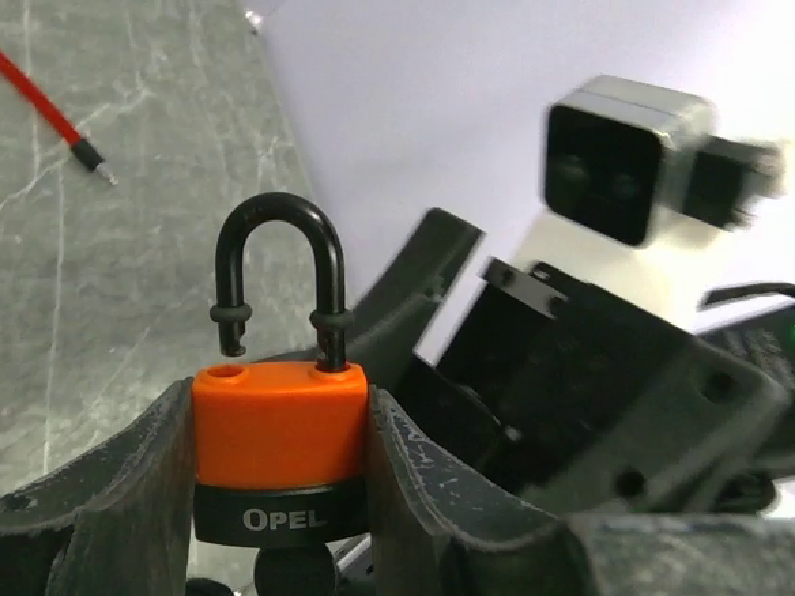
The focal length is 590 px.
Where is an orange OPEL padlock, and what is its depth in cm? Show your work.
Position in the image: (279, 411)
Edge pixels: (200, 370), (362, 370)
Apparent span = 362 − 200 = 162 px
True span ≈ 3.9 cm
Depth = focal length × true span ÷ apparent span = 590 × 3.9 ÷ 162 = 14.2 cm
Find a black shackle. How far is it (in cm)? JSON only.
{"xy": [272, 207], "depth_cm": 13.3}
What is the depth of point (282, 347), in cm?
64.0
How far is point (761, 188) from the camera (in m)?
0.162
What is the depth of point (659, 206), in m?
0.172
